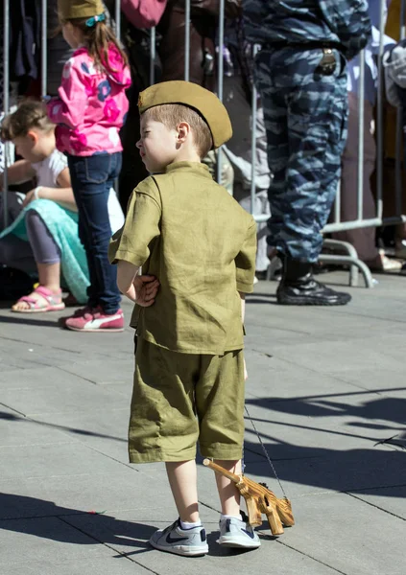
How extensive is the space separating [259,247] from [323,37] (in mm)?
3207

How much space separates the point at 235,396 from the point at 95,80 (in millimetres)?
5154

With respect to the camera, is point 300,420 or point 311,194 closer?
point 300,420

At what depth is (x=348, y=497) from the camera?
266 inches

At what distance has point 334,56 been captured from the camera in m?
12.0

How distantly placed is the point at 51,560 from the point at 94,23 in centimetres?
551

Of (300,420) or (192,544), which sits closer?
(192,544)

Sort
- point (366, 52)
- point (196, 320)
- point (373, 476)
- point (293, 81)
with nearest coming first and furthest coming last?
point (196, 320) → point (373, 476) → point (293, 81) → point (366, 52)

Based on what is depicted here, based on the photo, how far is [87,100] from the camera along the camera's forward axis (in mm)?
10930

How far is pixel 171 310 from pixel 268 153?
6.88m

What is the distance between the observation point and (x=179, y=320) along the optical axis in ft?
19.1

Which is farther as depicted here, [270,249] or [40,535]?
[270,249]

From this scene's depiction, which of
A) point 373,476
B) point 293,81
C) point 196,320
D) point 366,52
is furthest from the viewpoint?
point 366,52

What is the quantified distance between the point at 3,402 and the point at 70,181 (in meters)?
3.26

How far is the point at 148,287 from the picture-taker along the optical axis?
19.3 ft

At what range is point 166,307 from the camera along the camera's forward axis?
231 inches

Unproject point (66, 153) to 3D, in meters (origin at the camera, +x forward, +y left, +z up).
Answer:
(10.98, 0.72, 0.71)

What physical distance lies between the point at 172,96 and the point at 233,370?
813 millimetres

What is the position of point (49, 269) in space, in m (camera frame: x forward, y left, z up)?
(12.08, 0.90, 0.10)

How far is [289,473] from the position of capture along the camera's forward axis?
7.16 m

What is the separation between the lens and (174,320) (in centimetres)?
583

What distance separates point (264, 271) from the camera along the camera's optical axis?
48.7 feet

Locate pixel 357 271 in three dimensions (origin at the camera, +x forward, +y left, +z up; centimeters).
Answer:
(1419, -106, 11)
